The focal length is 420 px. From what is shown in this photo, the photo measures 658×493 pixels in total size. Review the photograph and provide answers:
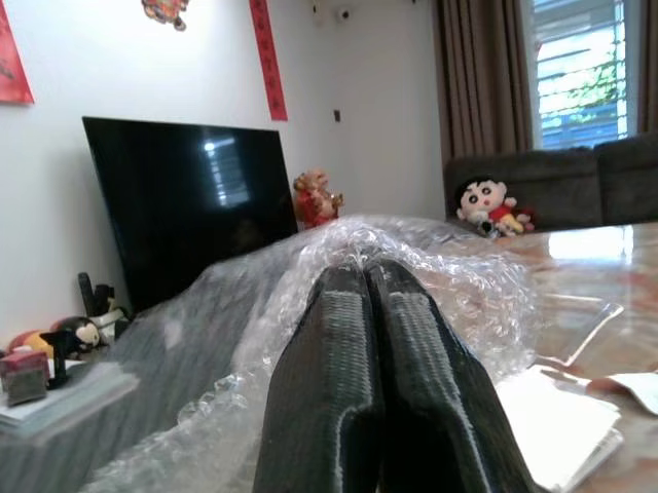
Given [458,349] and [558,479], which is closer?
[458,349]

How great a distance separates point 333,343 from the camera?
61mm

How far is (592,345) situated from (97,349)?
46.79 inches

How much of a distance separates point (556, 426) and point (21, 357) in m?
1.002

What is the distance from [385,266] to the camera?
0.291 feet

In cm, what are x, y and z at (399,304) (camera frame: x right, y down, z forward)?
(1.1, 1.0, 7.1)

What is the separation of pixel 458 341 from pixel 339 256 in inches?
2.25

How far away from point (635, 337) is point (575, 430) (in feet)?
0.710

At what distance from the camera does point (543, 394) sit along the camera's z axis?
346 millimetres

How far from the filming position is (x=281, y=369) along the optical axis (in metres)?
0.066

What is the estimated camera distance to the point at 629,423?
0.327 m

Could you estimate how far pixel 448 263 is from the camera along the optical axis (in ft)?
0.418

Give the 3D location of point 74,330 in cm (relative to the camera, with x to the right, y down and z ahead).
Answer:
(-70.9, 23.2, 114.4)

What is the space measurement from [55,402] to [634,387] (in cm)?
95.9

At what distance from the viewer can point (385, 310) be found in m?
0.072

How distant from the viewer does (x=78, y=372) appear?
0.930 meters

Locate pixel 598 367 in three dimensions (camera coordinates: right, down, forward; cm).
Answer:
(26.0, 11.8, 40.6)

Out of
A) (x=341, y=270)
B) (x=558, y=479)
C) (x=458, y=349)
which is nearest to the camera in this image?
(x=458, y=349)

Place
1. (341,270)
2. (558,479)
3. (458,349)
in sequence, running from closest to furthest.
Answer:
(458,349) < (341,270) < (558,479)

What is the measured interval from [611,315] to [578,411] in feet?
0.819

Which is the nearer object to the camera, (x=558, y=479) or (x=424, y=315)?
(x=424, y=315)

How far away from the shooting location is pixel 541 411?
330 mm
